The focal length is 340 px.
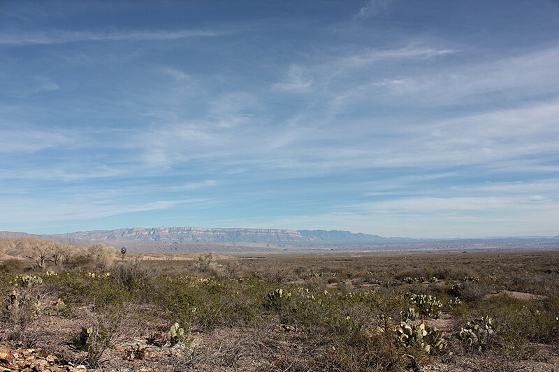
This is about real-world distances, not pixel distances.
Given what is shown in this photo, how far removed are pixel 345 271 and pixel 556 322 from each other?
23.7 metres

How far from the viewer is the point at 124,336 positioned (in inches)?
281

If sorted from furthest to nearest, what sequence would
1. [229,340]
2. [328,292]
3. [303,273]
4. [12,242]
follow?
[12,242], [303,273], [328,292], [229,340]

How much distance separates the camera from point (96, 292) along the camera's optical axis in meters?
10.4

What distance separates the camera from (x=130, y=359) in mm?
6148

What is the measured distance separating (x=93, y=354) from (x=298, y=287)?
8.57m

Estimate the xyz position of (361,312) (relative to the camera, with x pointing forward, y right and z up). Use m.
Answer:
(7.77, 1.89, -2.91)

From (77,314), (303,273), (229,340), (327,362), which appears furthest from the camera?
(303,273)

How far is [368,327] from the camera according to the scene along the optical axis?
6996 mm

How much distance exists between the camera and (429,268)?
31.1 meters

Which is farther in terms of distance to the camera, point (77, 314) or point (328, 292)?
point (328, 292)

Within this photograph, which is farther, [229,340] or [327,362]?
[229,340]

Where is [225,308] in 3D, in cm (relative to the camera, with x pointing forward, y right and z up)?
(911, -146, -329)

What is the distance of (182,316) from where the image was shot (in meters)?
8.24

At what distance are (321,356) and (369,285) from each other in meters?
17.5

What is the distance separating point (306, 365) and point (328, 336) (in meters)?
1.22

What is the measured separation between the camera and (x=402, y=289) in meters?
18.6

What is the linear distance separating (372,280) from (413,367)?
1945 cm

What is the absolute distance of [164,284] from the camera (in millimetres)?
12875

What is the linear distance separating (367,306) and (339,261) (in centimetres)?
6206

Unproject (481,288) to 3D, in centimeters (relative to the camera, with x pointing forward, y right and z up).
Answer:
(1648, 986, -501)

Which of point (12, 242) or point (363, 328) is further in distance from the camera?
point (12, 242)

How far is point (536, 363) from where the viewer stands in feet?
22.5
